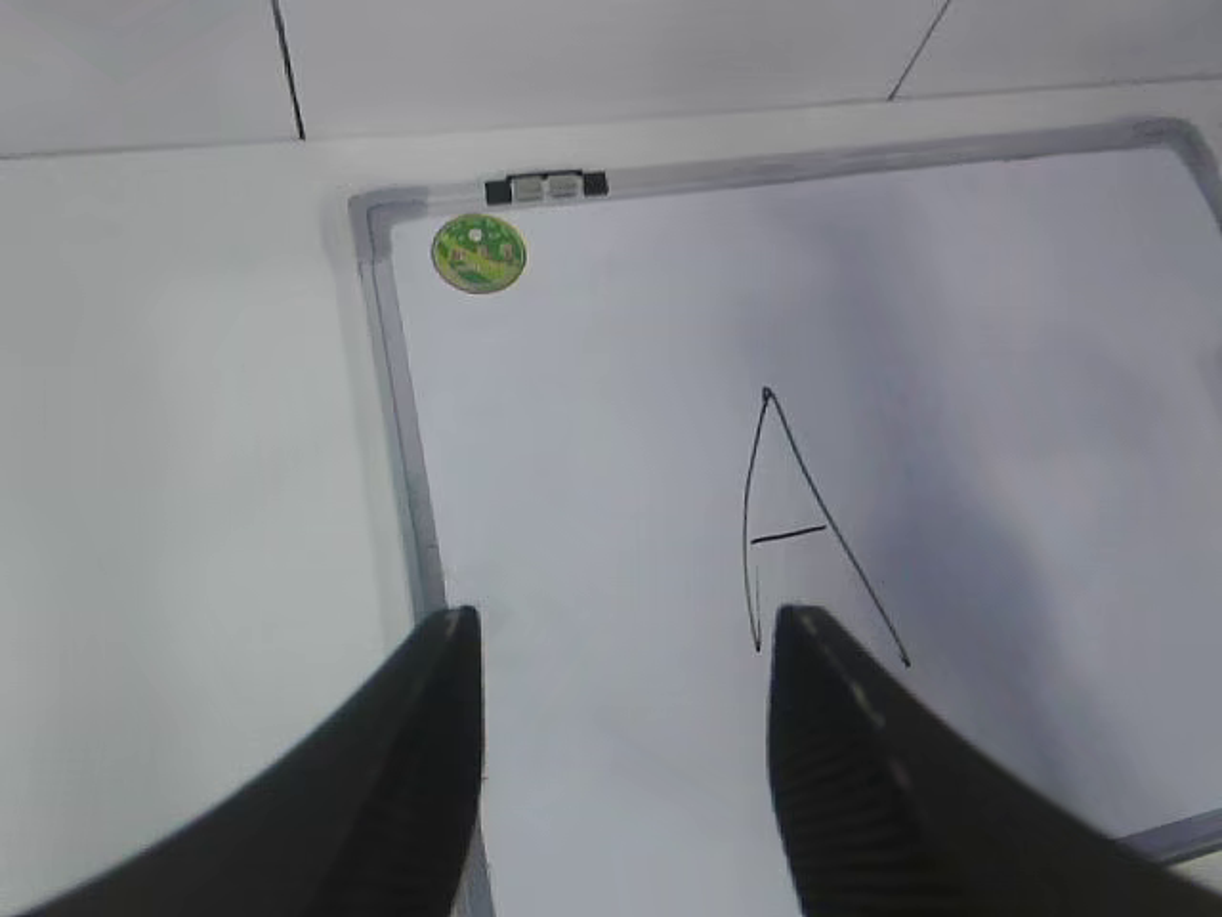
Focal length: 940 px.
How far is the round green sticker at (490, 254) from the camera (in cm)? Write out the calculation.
True size ≈ 5.5 cm
Endpoints: (432, 254), (526, 254)
Size in pixels = 526 - 432 = 94 px
Distance from the camera = focal length · true size / size in pixels = 940 · 5.5 / 94 = 55.0 cm
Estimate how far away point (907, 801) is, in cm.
7.6
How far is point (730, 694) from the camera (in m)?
0.479
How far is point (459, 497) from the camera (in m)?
0.498
